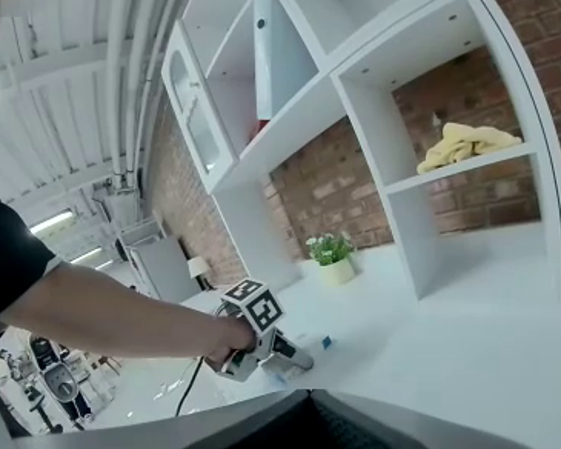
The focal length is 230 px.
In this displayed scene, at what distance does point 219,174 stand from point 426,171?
686mm

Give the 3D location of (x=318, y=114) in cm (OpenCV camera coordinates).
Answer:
(9.8, -30.3, 62.5)

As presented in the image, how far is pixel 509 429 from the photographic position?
0.336ft

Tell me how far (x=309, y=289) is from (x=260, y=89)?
677 mm

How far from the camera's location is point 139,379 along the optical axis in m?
2.515

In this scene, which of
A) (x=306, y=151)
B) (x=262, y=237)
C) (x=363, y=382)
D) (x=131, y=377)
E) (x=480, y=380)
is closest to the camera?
(x=480, y=380)

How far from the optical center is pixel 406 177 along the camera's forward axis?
47.0cm

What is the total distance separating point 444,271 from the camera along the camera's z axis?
470 mm

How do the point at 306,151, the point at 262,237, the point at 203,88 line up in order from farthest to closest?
the point at 262,237, the point at 306,151, the point at 203,88

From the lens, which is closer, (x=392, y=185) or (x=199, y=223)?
(x=392, y=185)

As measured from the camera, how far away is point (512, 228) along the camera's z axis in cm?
39.3

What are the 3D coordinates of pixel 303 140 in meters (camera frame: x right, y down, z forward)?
(0.075, -0.293, 0.813)

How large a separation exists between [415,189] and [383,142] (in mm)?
138

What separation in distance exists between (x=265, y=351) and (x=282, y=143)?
626 mm

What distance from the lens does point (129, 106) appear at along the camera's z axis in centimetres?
187.7

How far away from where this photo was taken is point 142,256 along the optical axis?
2600 mm

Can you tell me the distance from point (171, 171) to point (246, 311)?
2388mm

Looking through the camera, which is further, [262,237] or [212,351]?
[262,237]

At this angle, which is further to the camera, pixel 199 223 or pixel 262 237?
pixel 199 223

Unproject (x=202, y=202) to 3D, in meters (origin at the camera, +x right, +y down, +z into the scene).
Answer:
(-0.660, -0.198, 1.983)

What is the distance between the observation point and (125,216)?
4188mm

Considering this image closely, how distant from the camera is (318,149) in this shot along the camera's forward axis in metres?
0.891

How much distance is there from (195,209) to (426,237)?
6.663 feet
